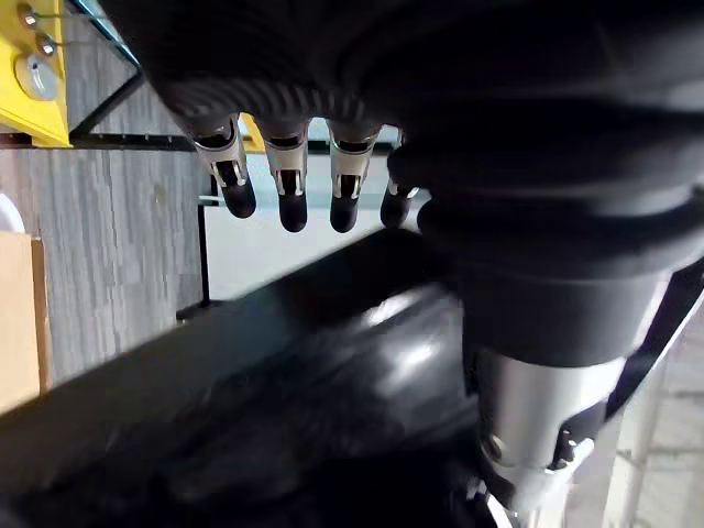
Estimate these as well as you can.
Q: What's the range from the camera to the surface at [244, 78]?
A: 6.9 cm
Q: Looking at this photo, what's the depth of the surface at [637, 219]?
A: 5.1 cm
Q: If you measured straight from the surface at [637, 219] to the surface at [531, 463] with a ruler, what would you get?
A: 7.1 cm
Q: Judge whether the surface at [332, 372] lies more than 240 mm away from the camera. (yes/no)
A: No
